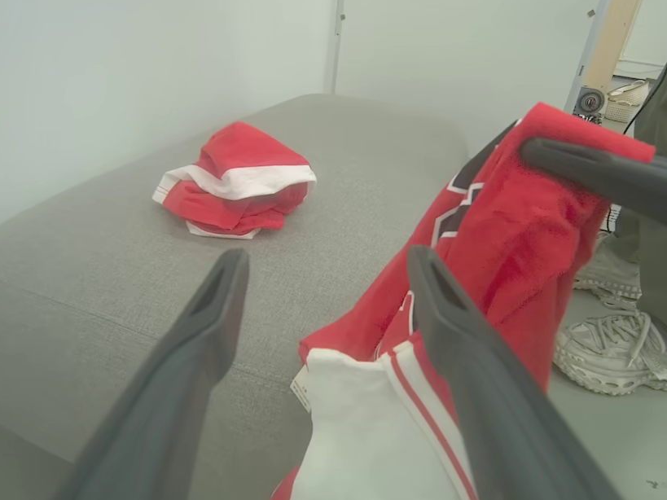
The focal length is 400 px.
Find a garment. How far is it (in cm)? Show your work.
Pixel: (234, 192)
Edge pixels: (196, 234), (272, 138)
Apparent size = sqrt((272 - 196)^2 + (234 - 138)^2) = 122 px
Real size ≈ 13.3 cm
Distance from the camera = focal length * real size / apparent size = 400 * 13.3 / 122 = 43.6 cm
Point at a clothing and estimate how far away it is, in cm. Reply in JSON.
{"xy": [510, 222], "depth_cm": 16.6}
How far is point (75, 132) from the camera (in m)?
0.67
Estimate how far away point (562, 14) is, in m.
1.26
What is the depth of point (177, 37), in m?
0.82
